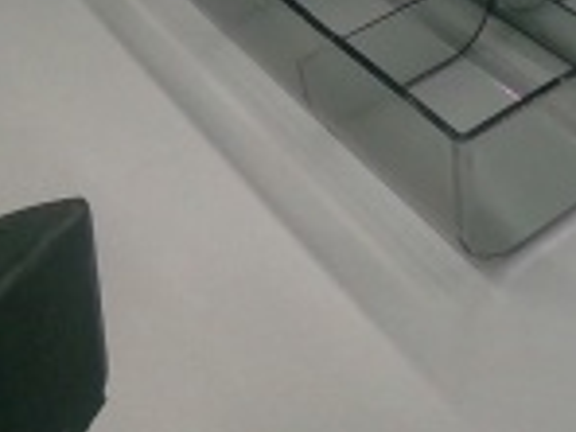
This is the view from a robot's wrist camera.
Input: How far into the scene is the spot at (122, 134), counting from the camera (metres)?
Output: That's 0.234 m.
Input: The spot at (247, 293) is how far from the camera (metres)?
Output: The spot at (247, 293) sits about 0.192 m away.
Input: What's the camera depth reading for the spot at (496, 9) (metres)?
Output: The depth is 0.221 m.
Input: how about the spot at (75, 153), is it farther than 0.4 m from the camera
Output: no
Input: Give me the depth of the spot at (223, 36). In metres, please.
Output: It's about 0.256 m away.
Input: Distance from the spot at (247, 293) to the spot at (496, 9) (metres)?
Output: It comes to 0.102 m.
